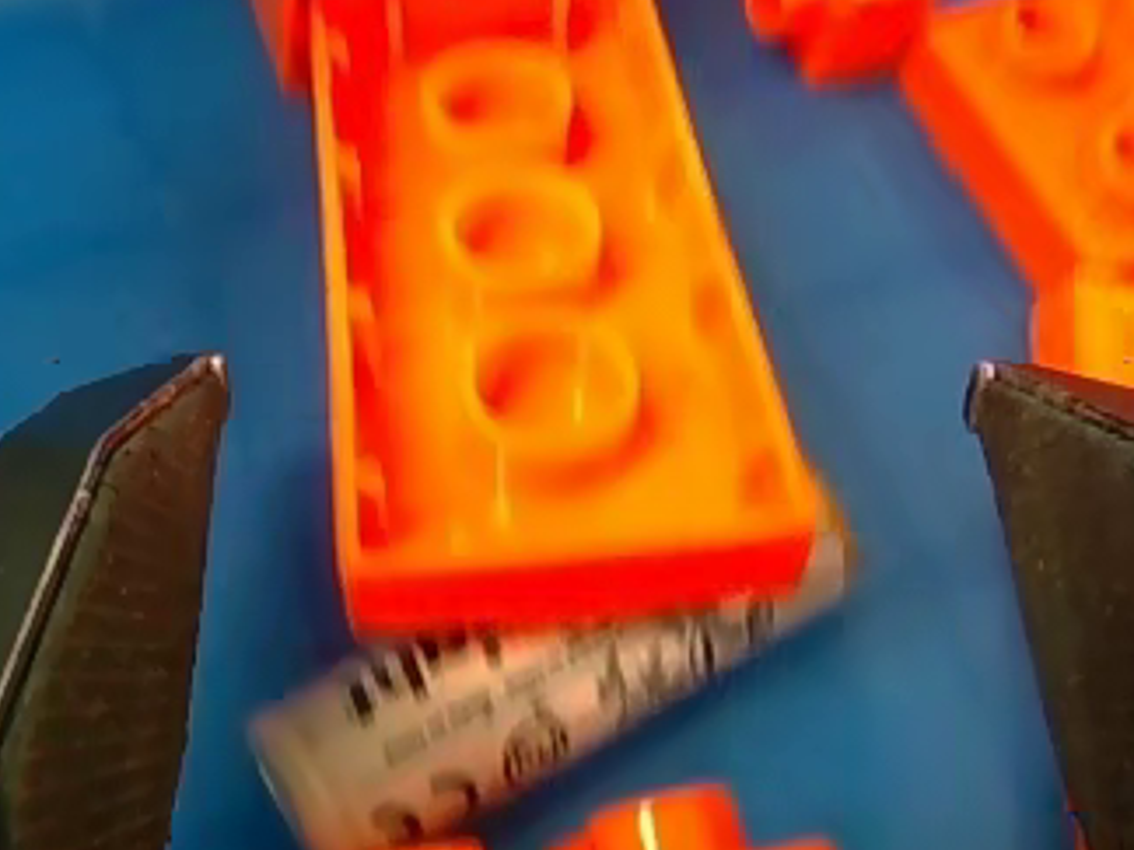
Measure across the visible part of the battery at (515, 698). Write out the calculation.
True size: about 5.3 cm
Endpoints: (271, 791), (847, 573)
Size in the image = sqrt((847 - 271)^2 + (791 - 573)^2) = 616 px
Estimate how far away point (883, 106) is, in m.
0.149
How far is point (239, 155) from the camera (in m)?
0.137
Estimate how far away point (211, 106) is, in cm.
13.9
